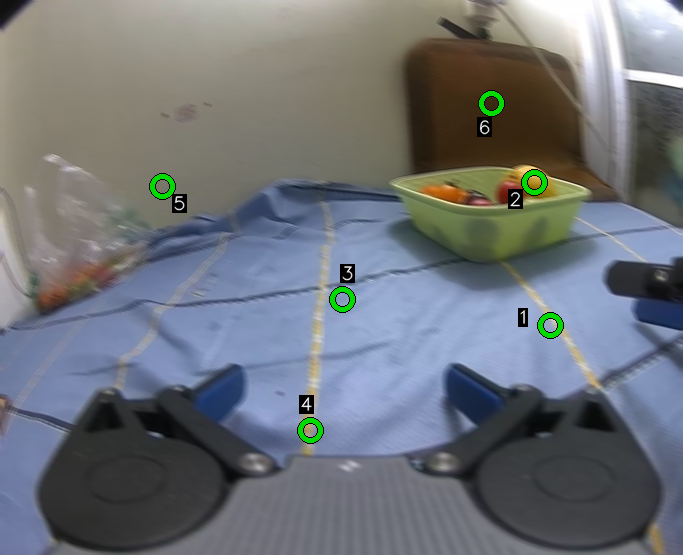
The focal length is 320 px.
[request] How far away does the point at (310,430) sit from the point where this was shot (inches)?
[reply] 5.3
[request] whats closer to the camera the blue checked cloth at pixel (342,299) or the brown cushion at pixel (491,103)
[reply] blue checked cloth
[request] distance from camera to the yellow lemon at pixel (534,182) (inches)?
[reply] 10.2
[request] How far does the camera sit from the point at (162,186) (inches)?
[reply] 17.5
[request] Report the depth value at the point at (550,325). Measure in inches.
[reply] 6.6
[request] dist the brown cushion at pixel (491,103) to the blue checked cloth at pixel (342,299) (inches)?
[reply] 16.7
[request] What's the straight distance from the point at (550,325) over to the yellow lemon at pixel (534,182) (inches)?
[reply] 6.5
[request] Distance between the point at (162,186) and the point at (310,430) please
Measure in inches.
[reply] 19.3
